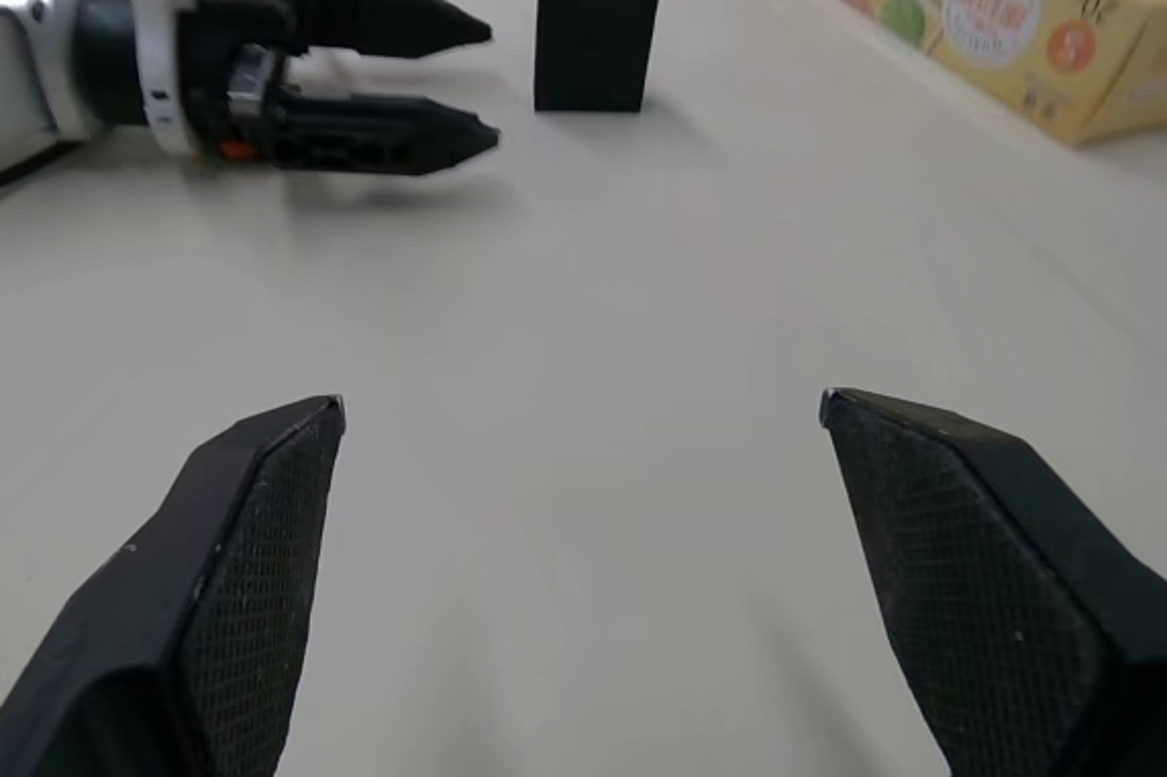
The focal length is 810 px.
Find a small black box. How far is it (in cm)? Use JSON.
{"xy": [598, 5], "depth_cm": 29.0}
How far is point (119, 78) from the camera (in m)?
0.264
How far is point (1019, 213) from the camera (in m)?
0.294
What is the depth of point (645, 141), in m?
0.313
